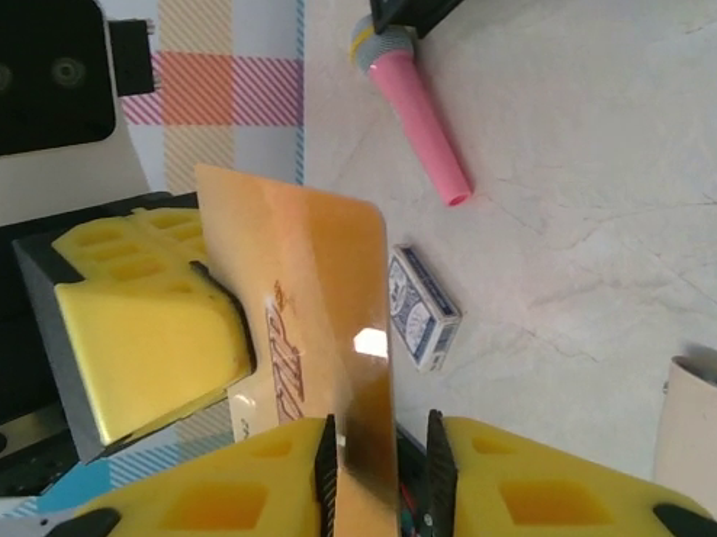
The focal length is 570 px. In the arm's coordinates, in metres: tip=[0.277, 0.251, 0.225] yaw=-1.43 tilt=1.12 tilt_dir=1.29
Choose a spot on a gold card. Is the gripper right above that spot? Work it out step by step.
Gold card: pixel (299, 318)
Going straight down, the gripper lands at: (381, 446)
Error right in the picture ≈ -0.011 m
Error up in the picture ≈ 0.020 m
Picture right, in the arm's axes = (cos(yaw), sin(yaw)) = (cos(-1.43), sin(-1.43)) = (0.140, -0.990)
Picture up, in the arm's axes = (-sin(yaw), cos(yaw)) = (0.990, 0.140)
Move = error right × picture right + error up × picture up = -0.011 × (0.140, -0.990) + 0.020 × (0.990, 0.140) = (0.018, 0.014) m
Target = tip + move = (0.277, 0.251) + (0.018, 0.014) = (0.295, 0.265) m
Length of the move = √(0.018² + 0.014²) = 0.023 m
Lined up (within 0.02 m)? 0.023 ≥ 0.02, so no
